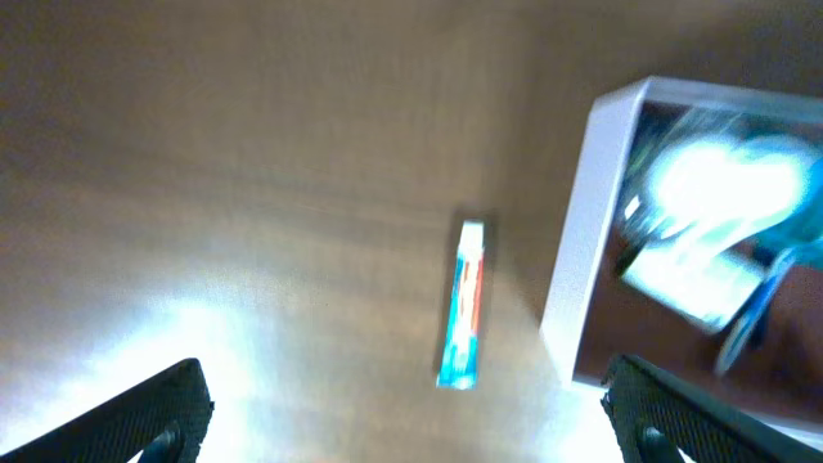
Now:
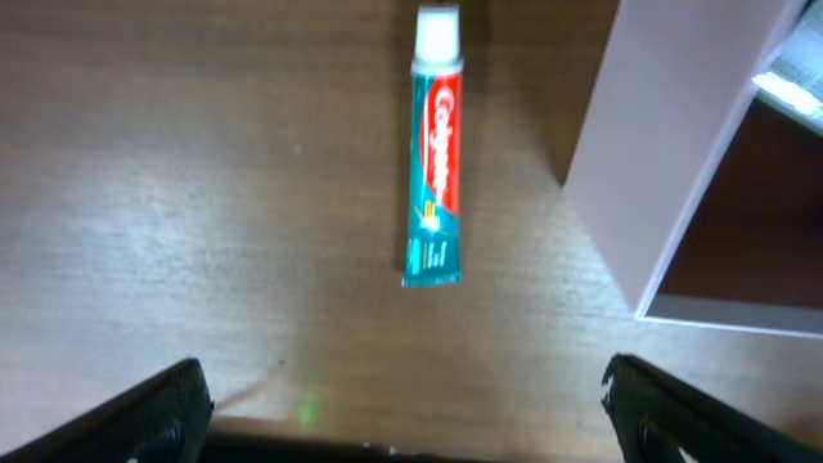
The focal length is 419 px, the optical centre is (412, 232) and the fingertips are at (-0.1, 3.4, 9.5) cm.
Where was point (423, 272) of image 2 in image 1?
[451, 377]
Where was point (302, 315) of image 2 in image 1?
[363, 402]
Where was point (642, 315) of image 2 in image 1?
[569, 385]
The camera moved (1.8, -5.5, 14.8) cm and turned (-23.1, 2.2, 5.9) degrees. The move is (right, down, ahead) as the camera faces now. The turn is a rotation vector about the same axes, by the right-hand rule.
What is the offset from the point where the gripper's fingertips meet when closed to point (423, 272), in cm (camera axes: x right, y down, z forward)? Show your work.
Match in image 1: (451, 377)
Lens distortion: small
Corrected for the turn = (451, 377) rotated by (23.1, -2.2, -5.9) degrees = (438, 199)
Parallax in y = 199 - 272 = -73 px
Pixels from centre = 199 - 232 = -33 px
Depth = (focal length * move down - pixels from centre * move ahead) / parallax = (419 * (-5.5) - (-33) * 14.8) / (-73) = (-2304.5 - (-488.4)) / (-73) = -1816.1 / (-73) = 24.9 cm
Right of the camera = (x - centre x) * depth / focal length = (423 - 412) * 24.9 / 419 = 0.7 cm
Down from the camera = (y - centre y) * depth / focal length = (272 - 232) * 24.9 / 419 = 2.4 cm
From the fingertips = (right, down, depth) - fingertips = (0.7, 2.4, 24.9) - (-0.1, 3.4, 9.5) = (0.8, -1.0, 15.4) cm
Between the fingers? no
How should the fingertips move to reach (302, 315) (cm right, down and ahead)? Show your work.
Match in image 1: (363, 402)
Lens distortion: small
Corrected for the turn = (363, 402) rotated by (23.1, -2.2, -5.9) degrees = (359, 230)
Parallax in y = 230 - 315 = -85 px
Pixels from centre = 230 - 232 = -2 px
Depth = (focal length * move down - pixels from centre * move ahead) / parallax = (419 * (-5.5) - (-2) * 14.8) / (-85) = (-2304.5 - (-29.6)) / (-85) = -2274.9 / (-85) = 26.8 cm
Right of the camera = (x - centre x) * depth / focal length = (302 - 412) * 26.8 / 419 = -7.0 cm
Down from the camera = (y - centre y) * depth / focal length = (315 - 232) * 26.8 / 419 = 5.3 cm
From the fingertips = (right, down, depth) - fingertips = (-7.0, 5.3, 26.8) - (-0.1, 3.4, 9.5) = (-6.9, 1.9, 17.3) cm
Between the fingers? no
